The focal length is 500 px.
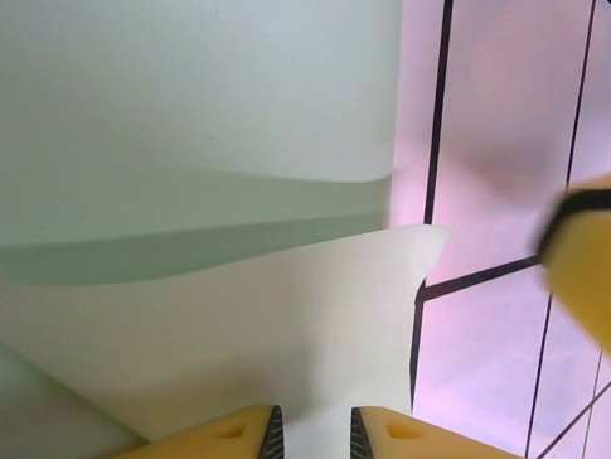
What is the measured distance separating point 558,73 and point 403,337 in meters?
0.112

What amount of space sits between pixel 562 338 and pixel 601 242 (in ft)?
0.544

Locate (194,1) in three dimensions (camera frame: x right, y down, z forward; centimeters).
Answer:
(-1.6, -3.3, 7.3)

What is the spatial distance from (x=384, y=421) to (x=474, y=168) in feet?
0.272

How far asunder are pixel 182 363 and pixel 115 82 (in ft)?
0.143

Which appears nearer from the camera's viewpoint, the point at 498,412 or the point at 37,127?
the point at 37,127

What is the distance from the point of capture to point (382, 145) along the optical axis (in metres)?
0.108

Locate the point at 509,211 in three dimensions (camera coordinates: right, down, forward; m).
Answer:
(0.066, -0.006, 0.160)

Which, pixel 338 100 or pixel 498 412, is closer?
pixel 338 100

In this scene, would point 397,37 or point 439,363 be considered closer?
point 397,37

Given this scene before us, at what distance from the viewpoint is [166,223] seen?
0.245 ft

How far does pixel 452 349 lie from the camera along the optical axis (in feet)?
0.482

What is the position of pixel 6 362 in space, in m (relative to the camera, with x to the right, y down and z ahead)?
(-0.037, 0.017, 0.062)

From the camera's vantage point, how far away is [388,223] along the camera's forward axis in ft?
0.373

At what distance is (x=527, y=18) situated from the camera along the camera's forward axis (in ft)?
0.483

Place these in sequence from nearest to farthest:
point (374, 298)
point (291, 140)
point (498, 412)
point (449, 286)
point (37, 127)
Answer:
1. point (37, 127)
2. point (291, 140)
3. point (374, 298)
4. point (449, 286)
5. point (498, 412)

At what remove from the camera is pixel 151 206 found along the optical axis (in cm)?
7.3

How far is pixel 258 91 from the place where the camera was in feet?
0.272

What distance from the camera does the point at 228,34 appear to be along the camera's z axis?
0.253 feet

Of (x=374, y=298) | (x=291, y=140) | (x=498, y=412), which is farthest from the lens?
(x=498, y=412)

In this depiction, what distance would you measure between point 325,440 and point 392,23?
0.297 ft

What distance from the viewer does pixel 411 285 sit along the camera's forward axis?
12.4 cm

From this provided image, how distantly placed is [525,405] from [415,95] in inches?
5.96
